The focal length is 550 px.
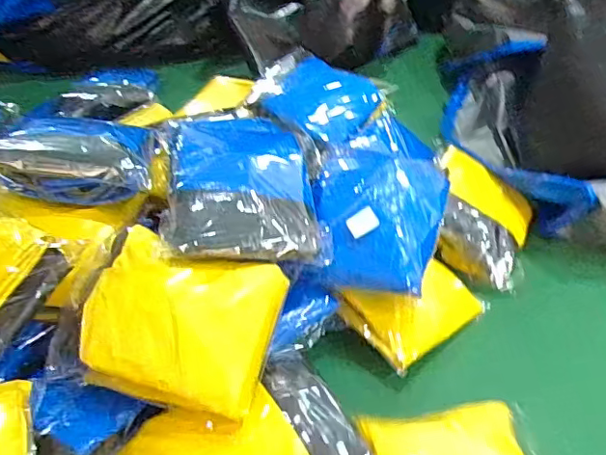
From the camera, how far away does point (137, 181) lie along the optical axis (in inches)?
31.77

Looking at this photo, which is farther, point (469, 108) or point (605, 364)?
point (469, 108)

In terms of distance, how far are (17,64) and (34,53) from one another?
0.07 m

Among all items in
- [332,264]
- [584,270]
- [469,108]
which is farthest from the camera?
[469,108]

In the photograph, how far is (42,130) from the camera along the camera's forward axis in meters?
0.81

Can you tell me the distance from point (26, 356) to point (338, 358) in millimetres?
403

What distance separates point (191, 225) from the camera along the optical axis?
2.291ft

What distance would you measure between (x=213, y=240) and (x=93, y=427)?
0.870 feet

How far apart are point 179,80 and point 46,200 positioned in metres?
0.86

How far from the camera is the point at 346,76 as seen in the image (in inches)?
45.96

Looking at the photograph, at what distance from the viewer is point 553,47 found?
988 mm

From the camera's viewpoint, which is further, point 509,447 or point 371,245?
point 371,245

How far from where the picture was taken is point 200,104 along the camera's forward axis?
1.62 meters

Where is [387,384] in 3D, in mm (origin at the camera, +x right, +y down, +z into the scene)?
(113, 209, 735)

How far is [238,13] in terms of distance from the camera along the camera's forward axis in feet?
4.61

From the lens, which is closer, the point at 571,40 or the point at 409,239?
the point at 409,239

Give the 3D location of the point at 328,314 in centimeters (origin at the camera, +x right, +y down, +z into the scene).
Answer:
(3.6, 12.2, 76.8)

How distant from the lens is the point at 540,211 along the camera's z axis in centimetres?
97.8

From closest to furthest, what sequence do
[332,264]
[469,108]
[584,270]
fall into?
1. [332,264]
2. [584,270]
3. [469,108]

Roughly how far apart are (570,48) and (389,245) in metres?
0.54

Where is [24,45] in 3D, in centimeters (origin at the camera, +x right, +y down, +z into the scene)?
(-86.9, -56.8, 171.9)

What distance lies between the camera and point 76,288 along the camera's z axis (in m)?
0.71

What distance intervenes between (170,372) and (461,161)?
63.3 cm
